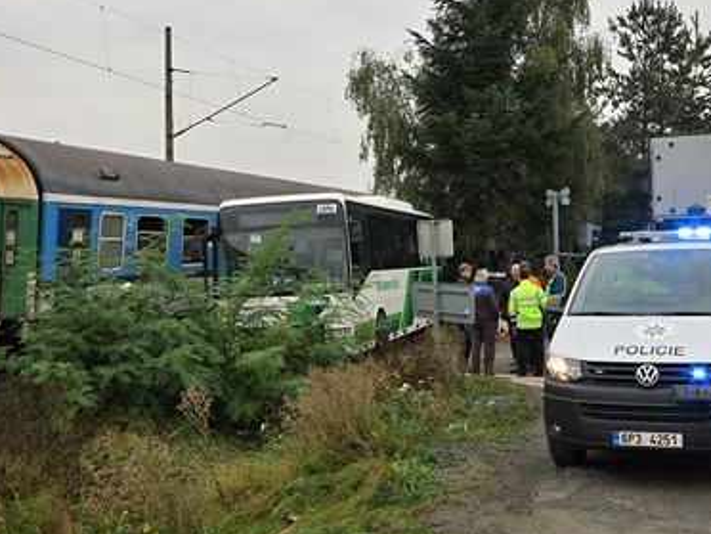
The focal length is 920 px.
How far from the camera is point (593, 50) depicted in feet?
90.5

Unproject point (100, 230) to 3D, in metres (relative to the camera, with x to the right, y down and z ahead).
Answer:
(-3.74, -0.54, 13.68)

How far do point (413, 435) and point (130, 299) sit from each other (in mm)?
3205

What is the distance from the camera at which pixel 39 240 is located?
12670 millimetres

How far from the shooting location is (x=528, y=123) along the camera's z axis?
24.1 meters

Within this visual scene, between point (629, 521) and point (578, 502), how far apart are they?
19.7 inches

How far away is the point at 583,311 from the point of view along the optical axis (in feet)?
24.6

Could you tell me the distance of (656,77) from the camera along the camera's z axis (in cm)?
4579

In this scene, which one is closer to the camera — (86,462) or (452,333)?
(86,462)

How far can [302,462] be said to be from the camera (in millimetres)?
6842

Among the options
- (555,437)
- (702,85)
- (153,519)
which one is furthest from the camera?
(702,85)

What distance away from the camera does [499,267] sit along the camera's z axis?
25.8 meters

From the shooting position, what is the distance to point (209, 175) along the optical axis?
688 inches

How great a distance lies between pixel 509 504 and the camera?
6101mm

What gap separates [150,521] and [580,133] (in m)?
23.3

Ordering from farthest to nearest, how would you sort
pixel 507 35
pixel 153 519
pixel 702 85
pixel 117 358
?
pixel 702 85, pixel 507 35, pixel 117 358, pixel 153 519

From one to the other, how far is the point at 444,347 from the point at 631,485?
4.44m

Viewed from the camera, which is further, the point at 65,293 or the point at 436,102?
the point at 436,102

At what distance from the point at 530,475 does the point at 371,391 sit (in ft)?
5.72

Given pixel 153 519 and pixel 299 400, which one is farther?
pixel 299 400

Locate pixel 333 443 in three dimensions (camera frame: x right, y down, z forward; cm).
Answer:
(-16, 133, 699)

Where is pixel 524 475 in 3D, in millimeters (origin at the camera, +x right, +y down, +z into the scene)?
(1278, 1571, 6923)

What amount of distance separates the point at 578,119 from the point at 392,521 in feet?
72.4
